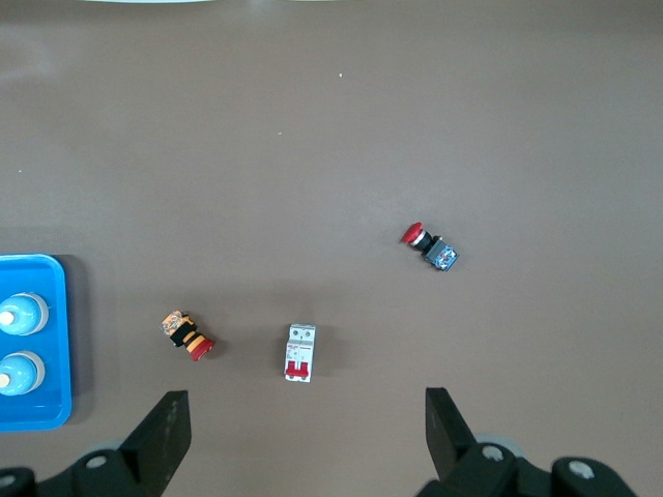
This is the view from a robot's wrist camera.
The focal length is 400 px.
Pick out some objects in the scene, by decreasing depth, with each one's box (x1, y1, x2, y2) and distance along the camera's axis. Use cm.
blue tray: [0, 254, 71, 432]; 61.4 cm
orange and black connector: [162, 311, 214, 361]; 58.8 cm
blue bottle: [0, 293, 49, 335]; 58.0 cm
white circuit breaker: [284, 324, 316, 382]; 55.3 cm

